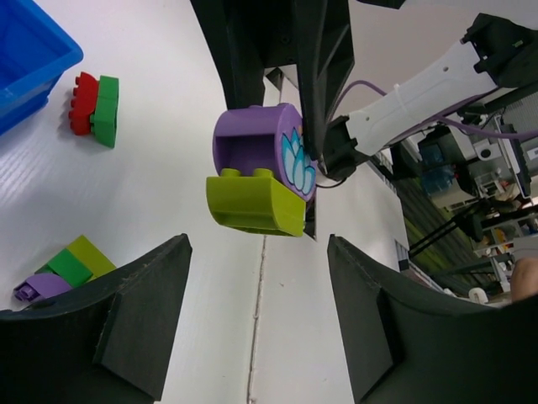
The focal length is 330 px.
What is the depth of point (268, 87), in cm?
72.9
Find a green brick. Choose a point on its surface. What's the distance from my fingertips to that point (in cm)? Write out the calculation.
Where the fingertips would meet: pixel (257, 243), depth: about 14.9 cm
Green brick: pixel (87, 252), depth: about 28.8 cm
Ahead = object depth - fingertip depth = 28.8 - 14.9 = 13.9 cm
Right of the fingertips: about -15.7 cm
Down from the fingertips: about 2.6 cm
Total distance = sqrt(ahead^2 + right^2 + down^2) = sqrt(13.9^2 + (-15.7)^2 + 2.6^2) = 21.1 cm
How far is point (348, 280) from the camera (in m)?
0.112
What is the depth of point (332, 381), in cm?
50.9
